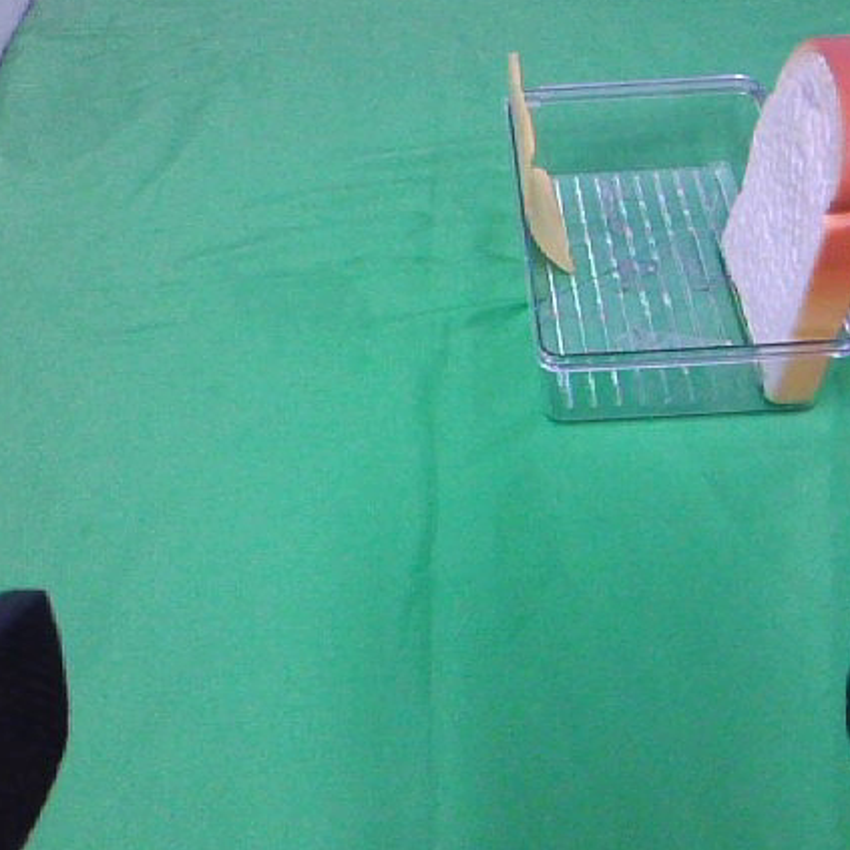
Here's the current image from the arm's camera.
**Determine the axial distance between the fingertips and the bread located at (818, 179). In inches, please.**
10.8 inches ahead.

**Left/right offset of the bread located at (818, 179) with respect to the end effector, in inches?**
Roughly 5.5 inches to the right for the bread located at (818, 179).

